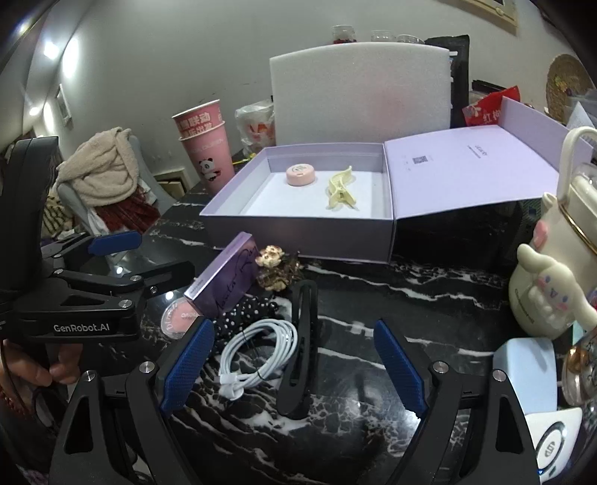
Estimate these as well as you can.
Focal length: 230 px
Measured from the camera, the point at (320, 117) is 37 cm away.
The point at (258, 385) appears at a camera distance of 17 cm.
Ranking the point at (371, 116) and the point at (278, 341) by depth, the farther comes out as the point at (371, 116).
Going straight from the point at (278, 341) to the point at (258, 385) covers 5 cm.
